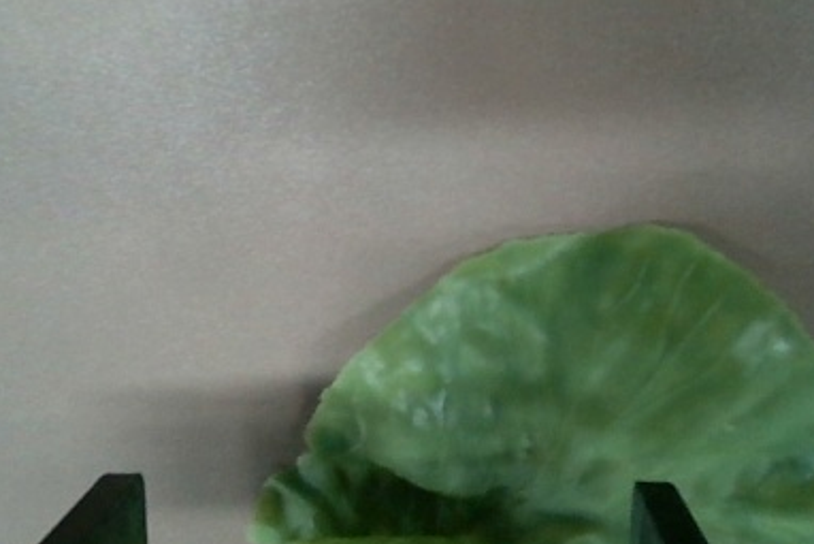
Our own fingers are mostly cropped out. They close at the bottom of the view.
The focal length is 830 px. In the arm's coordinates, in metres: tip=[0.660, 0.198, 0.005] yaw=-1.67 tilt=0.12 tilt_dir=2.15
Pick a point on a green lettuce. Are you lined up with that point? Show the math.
Green lettuce: pixel (442, 542)
Going straight down, the gripper lands at: (398, 491)
Error right in the image ≈ 0.010 m
Error up in the image ≈ -0.009 m
Image right, in the arm's axes = (cos(yaw), sin(yaw)) = (cos(-1.67), sin(-1.67)) = (-0.099, -0.995)
Image up, in the arm's axes = (-sin(yaw), cos(yaw)) = (0.995, -0.099)
Move = error right · image right + error up · image up = 0.010 · (-0.099, -0.995) + (-0.009) · (0.995, -0.099) = (-0.010, -0.009) m
New position = tip + move = (0.660, 0.198) + (-0.010, -0.009) = (0.650, 0.189) m
Length of the move = √((-0.010)² + (-0.009)²) = 0.013 m
Lined up (within 0.02 m)? 0.013 < 0.02, so yes
